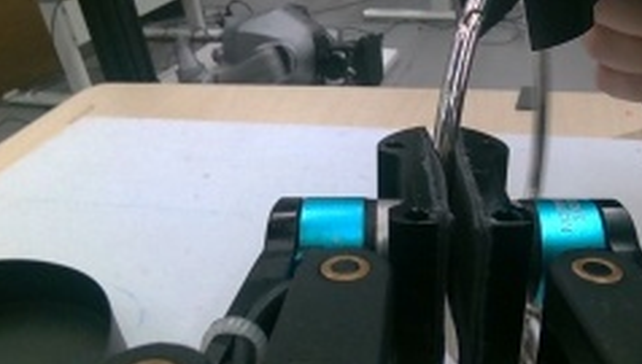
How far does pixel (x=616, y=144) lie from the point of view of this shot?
0.38 m
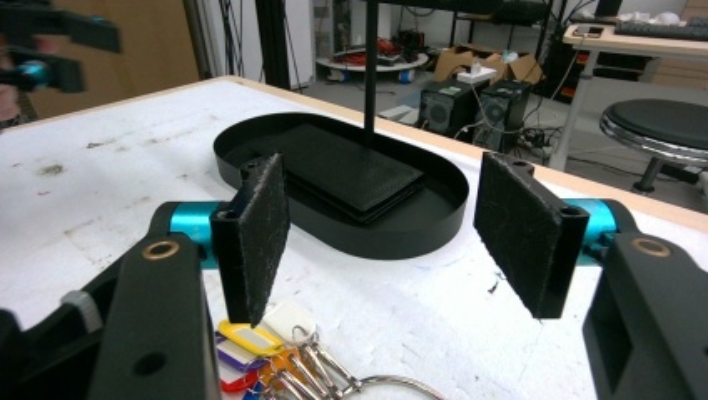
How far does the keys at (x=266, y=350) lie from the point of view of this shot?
0.21 m
